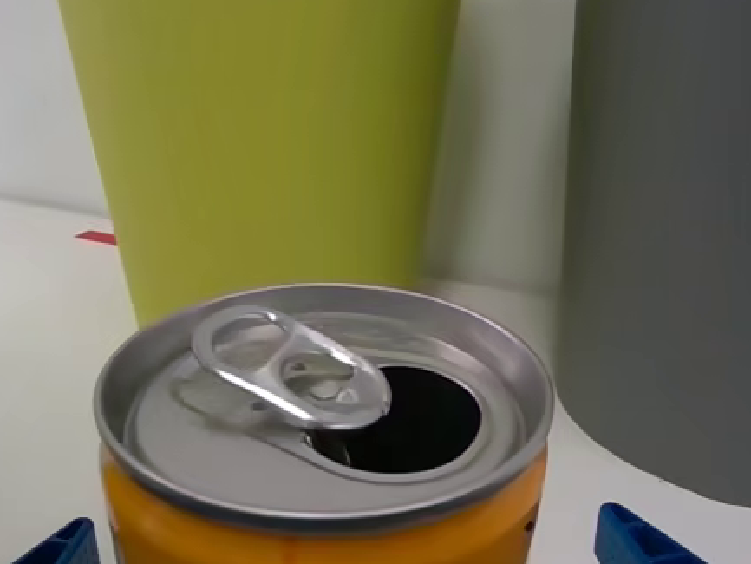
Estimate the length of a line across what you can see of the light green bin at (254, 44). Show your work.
Real span: about 16.8 cm
Opposite edges: (77, 71), (455, 19)
Span in the image = sqrt((455 - 77)^2 + (71 - 19)^2) = 382 px
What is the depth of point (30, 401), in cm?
32.0
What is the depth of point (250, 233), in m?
0.30
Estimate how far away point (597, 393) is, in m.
0.29
